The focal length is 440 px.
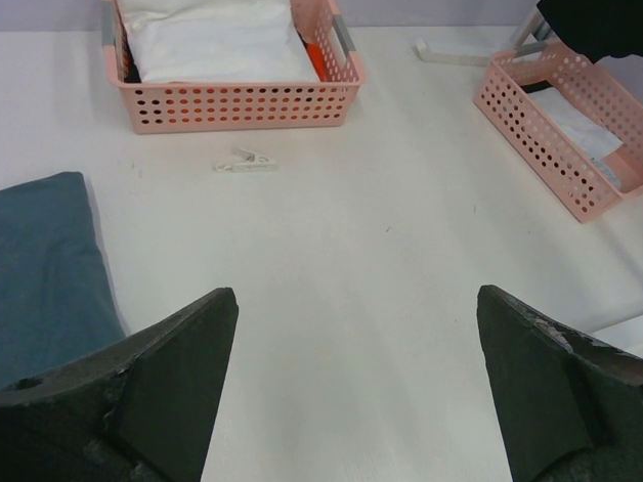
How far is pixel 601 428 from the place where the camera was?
0.068m

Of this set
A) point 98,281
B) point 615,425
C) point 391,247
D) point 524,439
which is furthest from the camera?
point 391,247

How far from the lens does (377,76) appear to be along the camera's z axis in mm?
698

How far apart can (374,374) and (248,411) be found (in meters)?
0.129

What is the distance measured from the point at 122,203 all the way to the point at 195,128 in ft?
0.426

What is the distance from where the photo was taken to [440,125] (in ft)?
2.186

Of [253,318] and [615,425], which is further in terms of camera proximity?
[253,318]

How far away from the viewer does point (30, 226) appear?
435 mm

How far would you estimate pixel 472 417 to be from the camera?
17.58 inches

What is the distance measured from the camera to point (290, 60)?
0.567m

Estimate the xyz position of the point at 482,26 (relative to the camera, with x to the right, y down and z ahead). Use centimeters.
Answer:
(31.9, -42.6, 84.4)

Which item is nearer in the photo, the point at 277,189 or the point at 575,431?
the point at 575,431

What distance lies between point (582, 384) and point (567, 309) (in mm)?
538

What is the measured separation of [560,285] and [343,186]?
0.313m

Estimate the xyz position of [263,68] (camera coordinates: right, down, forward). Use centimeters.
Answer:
(-6.9, -21.1, 54.7)

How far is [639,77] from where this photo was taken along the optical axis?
2.379ft

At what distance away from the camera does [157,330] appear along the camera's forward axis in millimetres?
108

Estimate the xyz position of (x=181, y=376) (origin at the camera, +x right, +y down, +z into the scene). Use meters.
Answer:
(-0.032, 0.031, 0.106)

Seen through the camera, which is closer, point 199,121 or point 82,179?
point 82,179

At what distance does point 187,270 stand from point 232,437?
173mm

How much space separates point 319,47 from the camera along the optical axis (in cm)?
67.0

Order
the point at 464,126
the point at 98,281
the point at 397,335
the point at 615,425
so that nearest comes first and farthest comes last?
the point at 615,425 < the point at 98,281 < the point at 397,335 < the point at 464,126

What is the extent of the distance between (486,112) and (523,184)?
14.1 cm
